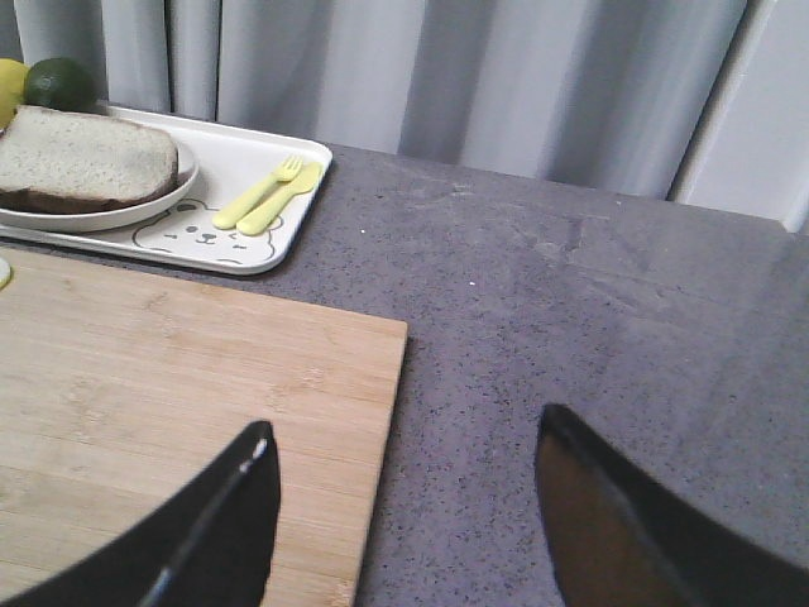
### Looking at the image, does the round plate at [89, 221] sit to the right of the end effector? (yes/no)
No.

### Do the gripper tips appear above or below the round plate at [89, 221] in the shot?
Below.

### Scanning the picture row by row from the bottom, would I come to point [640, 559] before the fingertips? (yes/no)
Yes.

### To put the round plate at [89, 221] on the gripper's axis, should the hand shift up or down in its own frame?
Down.

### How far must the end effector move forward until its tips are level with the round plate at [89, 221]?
0.370 m.

